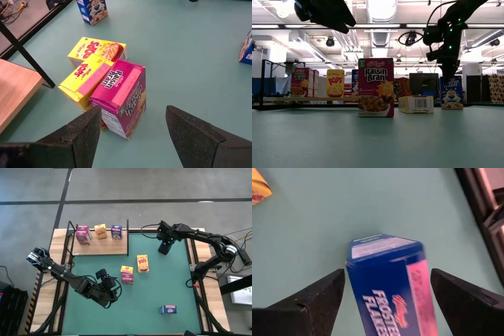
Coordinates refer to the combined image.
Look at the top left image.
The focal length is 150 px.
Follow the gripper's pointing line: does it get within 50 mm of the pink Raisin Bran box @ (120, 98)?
Yes.
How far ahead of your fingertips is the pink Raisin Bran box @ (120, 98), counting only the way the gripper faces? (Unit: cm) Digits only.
6.1
